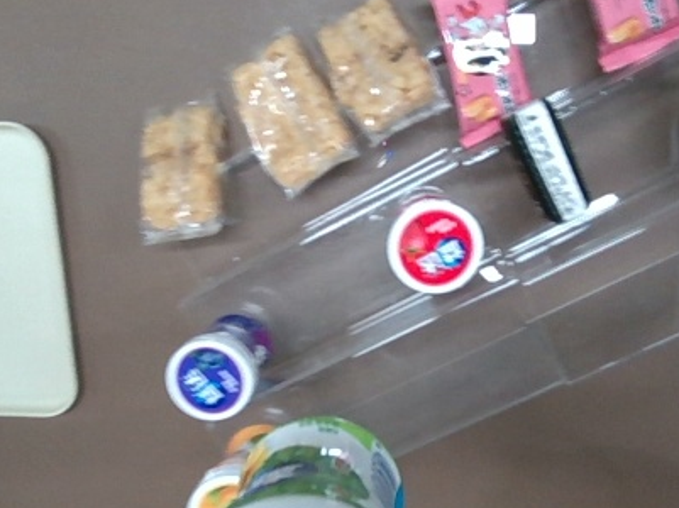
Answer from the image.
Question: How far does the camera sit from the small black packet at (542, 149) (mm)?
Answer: Around 388 mm

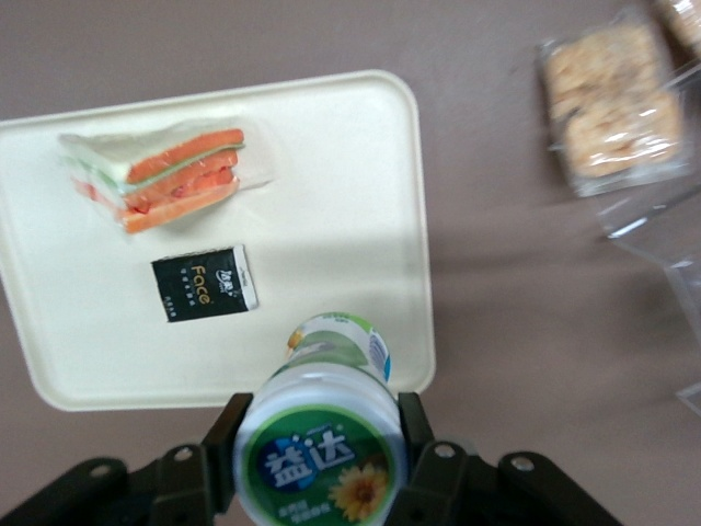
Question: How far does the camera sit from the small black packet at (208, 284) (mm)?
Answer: Around 339 mm

